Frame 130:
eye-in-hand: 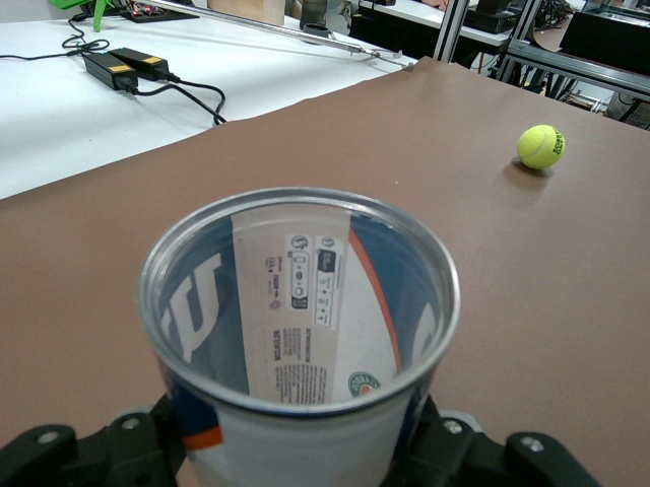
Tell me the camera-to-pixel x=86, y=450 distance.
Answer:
Its depth is about 10.5 centimeters.
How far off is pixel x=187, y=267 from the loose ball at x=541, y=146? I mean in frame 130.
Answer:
Just about 62.2 centimeters.
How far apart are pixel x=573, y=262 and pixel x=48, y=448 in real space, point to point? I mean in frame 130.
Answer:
Straight line: 51.4 centimeters.
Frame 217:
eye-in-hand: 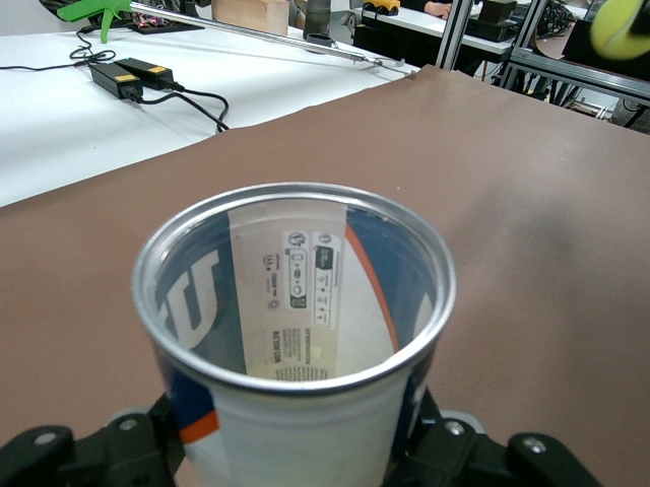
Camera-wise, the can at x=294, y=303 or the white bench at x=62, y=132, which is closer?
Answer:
The can is closer to the camera.
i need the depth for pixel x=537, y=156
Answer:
Somewhere near 69.2 centimeters.
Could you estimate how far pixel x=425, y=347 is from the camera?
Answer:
Approximately 9.8 centimeters.
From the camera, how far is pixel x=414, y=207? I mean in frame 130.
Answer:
Pixel x=414, y=207 sits about 50.7 centimeters away.
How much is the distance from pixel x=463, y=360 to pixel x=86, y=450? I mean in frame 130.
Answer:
approx 29.7 centimeters
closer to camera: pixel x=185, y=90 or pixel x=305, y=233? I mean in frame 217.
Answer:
Pixel x=305, y=233 is the nearer one.
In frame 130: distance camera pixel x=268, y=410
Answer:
8.4 centimeters, roughly.
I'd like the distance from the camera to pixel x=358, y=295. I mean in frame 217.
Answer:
The camera is 16.3 centimeters from pixel x=358, y=295.
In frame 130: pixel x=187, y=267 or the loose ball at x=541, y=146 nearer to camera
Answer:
That would be pixel x=187, y=267.
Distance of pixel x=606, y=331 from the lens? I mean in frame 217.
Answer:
Approximately 38.3 centimeters.
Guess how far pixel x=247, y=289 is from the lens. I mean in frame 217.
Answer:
Close to 16.1 centimeters.
